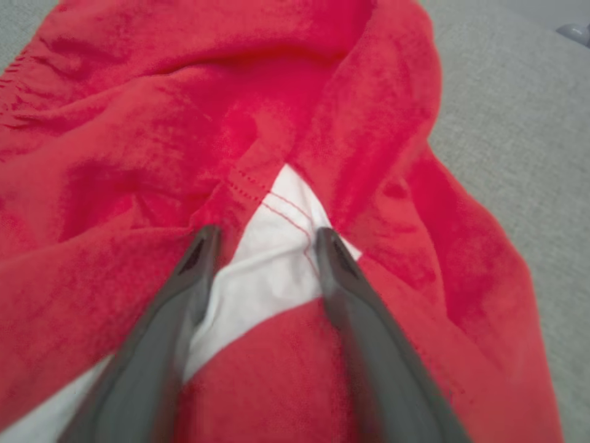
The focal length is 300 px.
If you measured straight from the surface at (175, 290) to the surface at (219, 154) with a ruler, what would you get?
a: 11 centimeters b: 8 centimeters c: 6 centimeters
Answer: c
If you measured straight from the surface at (133, 63) to the surface at (284, 104) with a ruler, what would you get?
a: 4 centimeters b: 6 centimeters c: 9 centimeters d: 3 centimeters
Answer: b
If you measured straight from the surface at (306, 148) to the surface at (165, 71) with a ruler, what would you get?
a: 2 centimeters b: 4 centimeters c: 6 centimeters
Answer: c
What distance separates the surface at (133, 63) from the camera?
a: 22 centimeters b: 10 centimeters
Answer: b
Let me know the depth of the surface at (306, 148).
a: 10 centimeters b: 19 centimeters
Answer: a
What depth would a depth sensor at the camera report for the surface at (175, 290)?
a: 8 centimeters b: 5 centimeters c: 3 centimeters
Answer: a
